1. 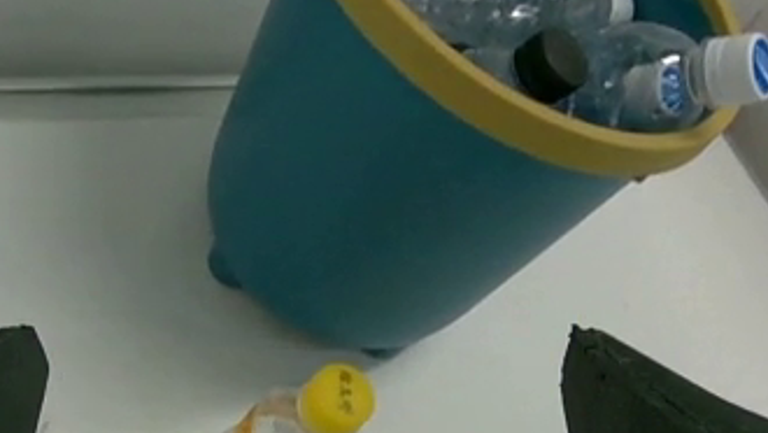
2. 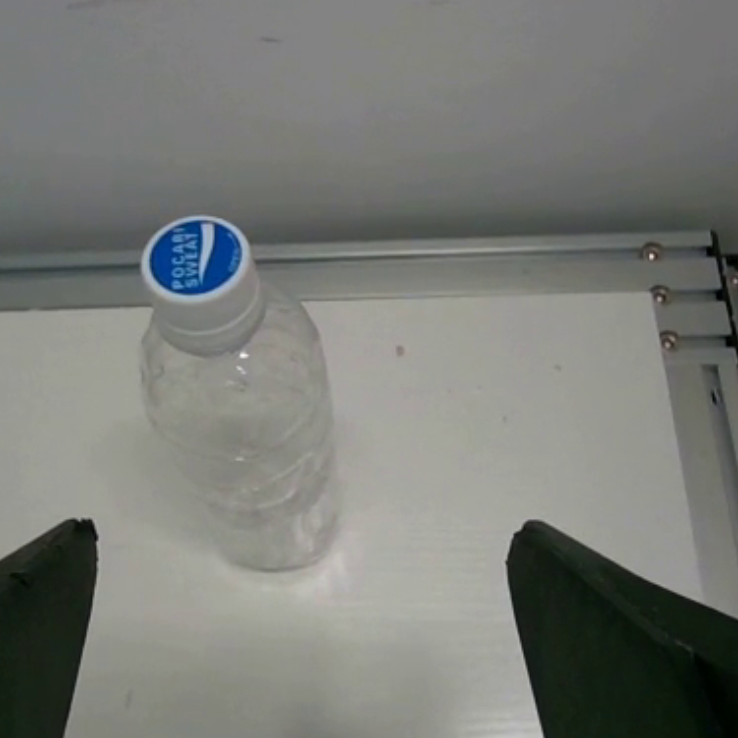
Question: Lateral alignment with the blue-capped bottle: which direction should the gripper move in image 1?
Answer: right

